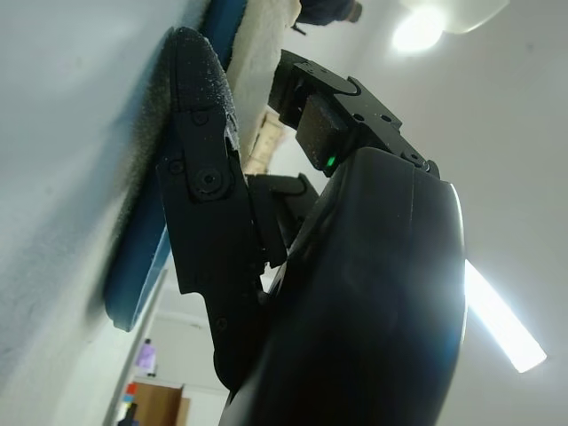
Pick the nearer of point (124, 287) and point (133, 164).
point (133, 164)
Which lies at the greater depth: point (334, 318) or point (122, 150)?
point (122, 150)
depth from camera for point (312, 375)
0.050 m
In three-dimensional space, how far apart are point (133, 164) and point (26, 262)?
0.054 m
